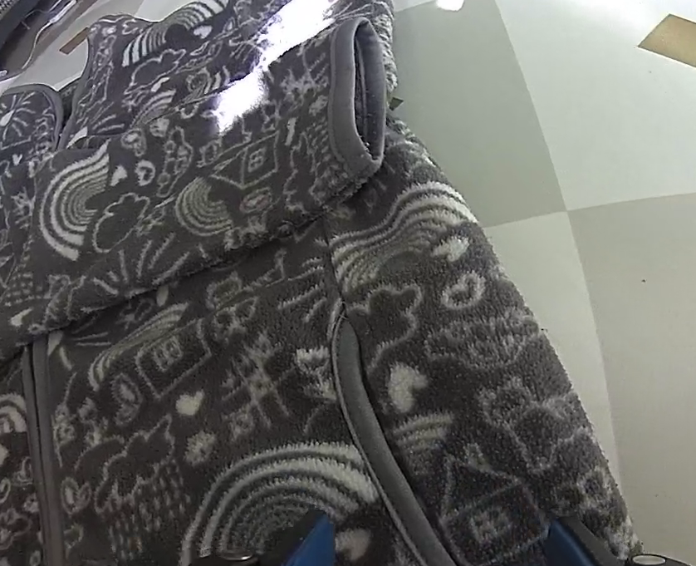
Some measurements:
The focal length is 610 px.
the surface at (662,325) depth from viewpoint (millimetres): 184
the surface at (447,69) distance from the surface at (65,52) (millimetres): 535
the surface at (65,52) depth value (millimetres): 632
